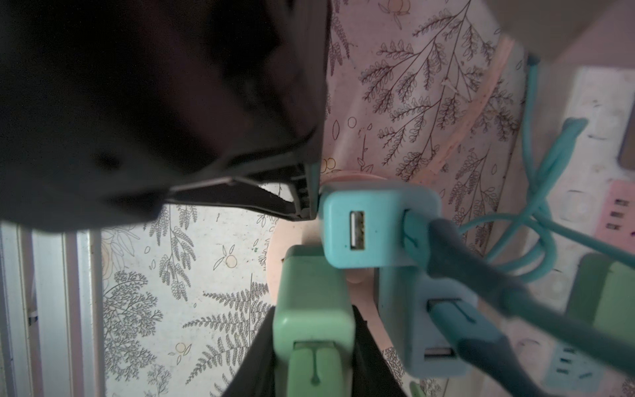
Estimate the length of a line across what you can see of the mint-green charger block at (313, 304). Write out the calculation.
True span: about 2.4 cm
Edge pixels: (276, 304), (351, 304)
Span in the image = 351 - 276 = 75 px
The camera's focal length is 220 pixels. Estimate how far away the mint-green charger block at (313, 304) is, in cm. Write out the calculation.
Depth = focal length * true span / span in the image = 220 * 2.4 / 75 = 7.0 cm
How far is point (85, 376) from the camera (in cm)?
16.6
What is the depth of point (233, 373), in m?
0.061
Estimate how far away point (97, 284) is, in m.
0.157
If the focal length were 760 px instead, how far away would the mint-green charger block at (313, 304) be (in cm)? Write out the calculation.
Depth = focal length * true span / span in the image = 760 * 2.4 / 75 = 24.3 cm
